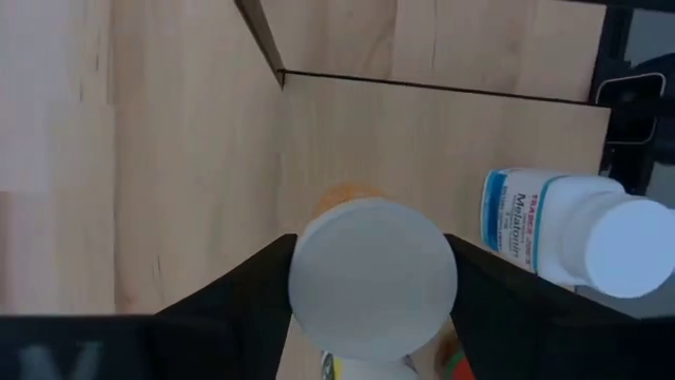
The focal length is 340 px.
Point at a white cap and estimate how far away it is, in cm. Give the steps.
Pixel: (373, 274)
Endpoints: (289, 279), (456, 279)
Size in pixels = 456 - 289 = 167 px
Actual size ≈ 4.3 cm
Distance = focal length · actual size / size in pixels = 340 · 4.3 / 167 = 8.8 cm
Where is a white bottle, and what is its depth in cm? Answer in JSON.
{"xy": [584, 233], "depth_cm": 13.1}
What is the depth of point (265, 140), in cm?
23.8
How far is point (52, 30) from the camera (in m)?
0.219
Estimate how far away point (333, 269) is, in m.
0.086
